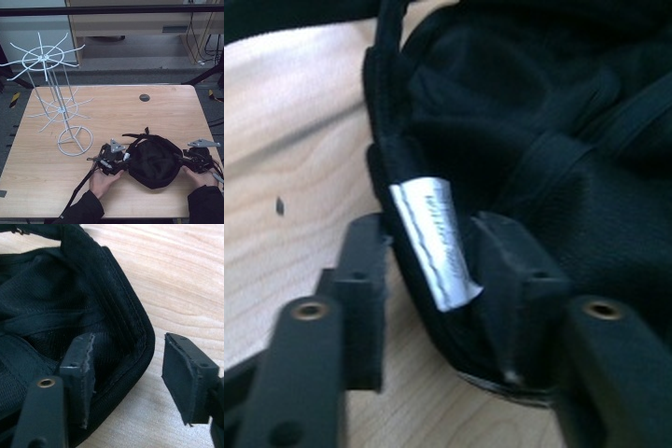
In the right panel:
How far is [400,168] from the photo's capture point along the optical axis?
101 mm

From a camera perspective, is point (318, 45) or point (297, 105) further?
point (318, 45)

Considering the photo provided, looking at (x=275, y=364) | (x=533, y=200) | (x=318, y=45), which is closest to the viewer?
(x=275, y=364)

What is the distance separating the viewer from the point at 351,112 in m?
0.170

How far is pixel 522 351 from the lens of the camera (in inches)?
3.10

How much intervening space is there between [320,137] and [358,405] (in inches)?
4.04

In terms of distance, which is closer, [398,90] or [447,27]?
[398,90]

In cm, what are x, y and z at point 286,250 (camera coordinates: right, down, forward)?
(-5.6, 0.9, 13.3)

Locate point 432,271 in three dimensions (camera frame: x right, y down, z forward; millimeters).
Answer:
(-4, 11, 92)

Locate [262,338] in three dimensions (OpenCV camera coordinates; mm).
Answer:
(-57, 36, 118)

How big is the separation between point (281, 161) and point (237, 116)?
0.029 metres

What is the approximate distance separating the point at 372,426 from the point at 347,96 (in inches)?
5.17

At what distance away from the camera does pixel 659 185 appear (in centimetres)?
13.2

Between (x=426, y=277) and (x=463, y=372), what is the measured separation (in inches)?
0.93

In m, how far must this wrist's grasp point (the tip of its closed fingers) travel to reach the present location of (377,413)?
0.052

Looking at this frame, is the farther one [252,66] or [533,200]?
[252,66]

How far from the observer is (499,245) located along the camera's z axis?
0.288ft

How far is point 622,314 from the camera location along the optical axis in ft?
0.240

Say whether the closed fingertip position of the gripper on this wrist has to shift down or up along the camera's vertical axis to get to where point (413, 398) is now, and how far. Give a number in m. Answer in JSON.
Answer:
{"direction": "down", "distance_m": 0.046}

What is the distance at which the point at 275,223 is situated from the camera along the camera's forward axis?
13.7 centimetres

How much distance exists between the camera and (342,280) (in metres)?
0.073

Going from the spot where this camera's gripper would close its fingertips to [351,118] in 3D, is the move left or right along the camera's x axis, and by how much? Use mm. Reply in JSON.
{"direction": "left", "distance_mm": 34}

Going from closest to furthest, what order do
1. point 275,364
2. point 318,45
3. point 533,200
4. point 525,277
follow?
point 275,364, point 525,277, point 533,200, point 318,45

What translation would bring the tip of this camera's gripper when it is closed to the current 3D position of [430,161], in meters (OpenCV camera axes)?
(0.001, -0.027, 0.020)

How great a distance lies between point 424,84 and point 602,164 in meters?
0.082

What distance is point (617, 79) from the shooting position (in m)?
0.176
